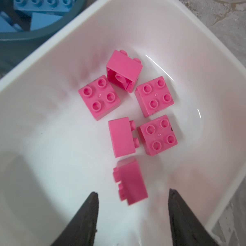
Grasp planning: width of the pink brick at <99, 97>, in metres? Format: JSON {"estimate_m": 0.032}
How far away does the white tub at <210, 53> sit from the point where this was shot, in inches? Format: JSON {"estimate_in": 4.6}
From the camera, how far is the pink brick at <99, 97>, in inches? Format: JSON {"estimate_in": 5.4}
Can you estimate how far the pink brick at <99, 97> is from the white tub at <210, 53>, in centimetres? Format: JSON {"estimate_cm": 10.7}
